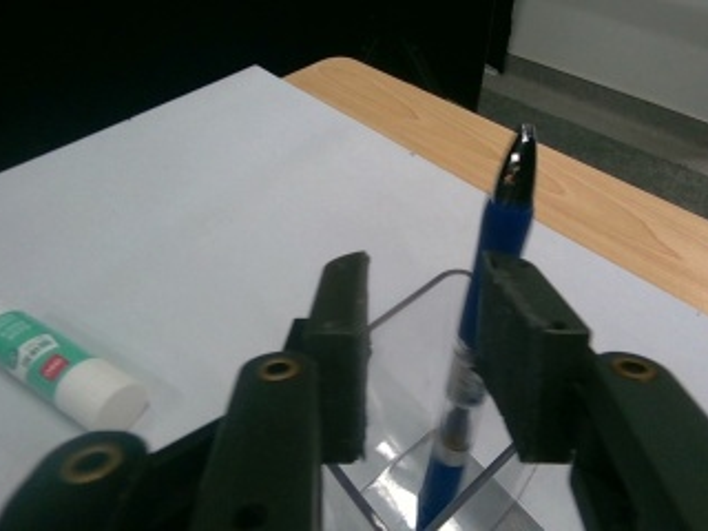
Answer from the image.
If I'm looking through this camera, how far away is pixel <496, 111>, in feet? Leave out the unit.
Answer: 5.0
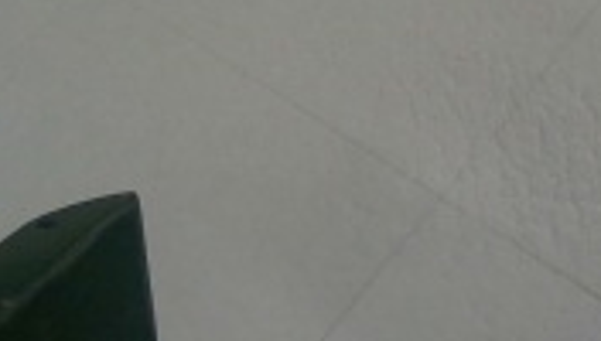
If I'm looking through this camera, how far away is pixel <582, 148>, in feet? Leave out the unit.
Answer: 0.6
